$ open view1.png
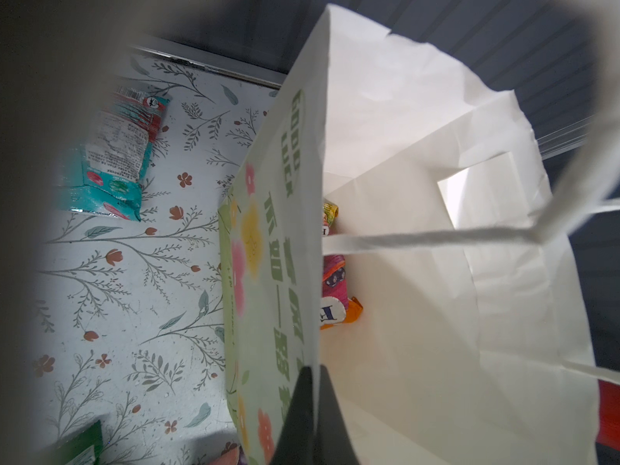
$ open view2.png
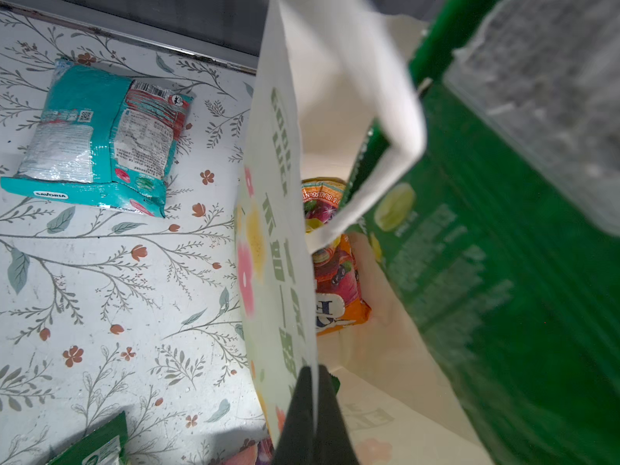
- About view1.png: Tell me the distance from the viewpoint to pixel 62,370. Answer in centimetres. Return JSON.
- {"estimate_cm": 24.8}
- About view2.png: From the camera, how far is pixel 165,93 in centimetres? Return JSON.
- {"estimate_cm": 29.3}
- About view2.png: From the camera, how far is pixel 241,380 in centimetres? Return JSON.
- {"estimate_cm": 29.7}
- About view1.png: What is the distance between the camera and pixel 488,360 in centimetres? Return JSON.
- {"estimate_cm": 19.7}
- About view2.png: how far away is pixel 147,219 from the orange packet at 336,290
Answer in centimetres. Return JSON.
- {"estimate_cm": 22.0}
